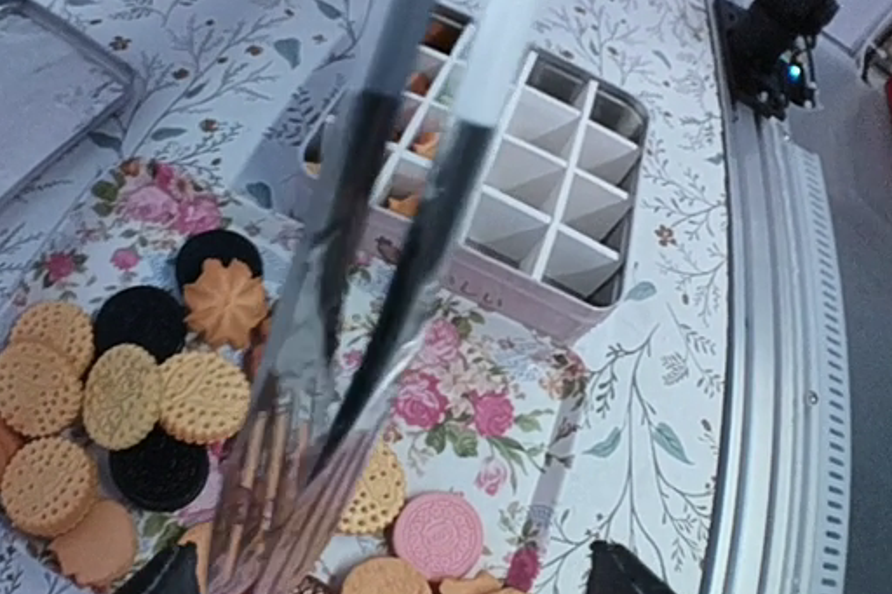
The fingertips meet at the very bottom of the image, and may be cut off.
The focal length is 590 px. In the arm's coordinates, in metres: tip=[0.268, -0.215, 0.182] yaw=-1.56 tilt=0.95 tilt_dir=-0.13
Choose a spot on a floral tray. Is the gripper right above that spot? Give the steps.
Floral tray: pixel (488, 403)
Going straight down, the gripper lands at: (318, 570)
Gap right in the image ≈ 0.086 m
Gap up in the image ≈ 0.086 m
Image right, in the arm's axes = (cos(yaw), sin(yaw)) = (cos(-1.56), sin(-1.56)) = (0.011, -1.000)
Image up, in the arm's axes = (-sin(yaw), cos(yaw)) = (1.000, 0.011)
Move = gap right × image right + gap up × image up = 0.086 × (0.011, -1.000) + 0.086 × (1.000, 0.011) = (0.087, -0.085) m
Target = tip + move = (0.268, -0.215) + (0.087, -0.085) = (0.355, -0.300) m
Distance to move = √(0.087² + (-0.085)²) = 0.122 m
Lined up (within 0.02 m)? 0.122 ≥ 0.02, so no
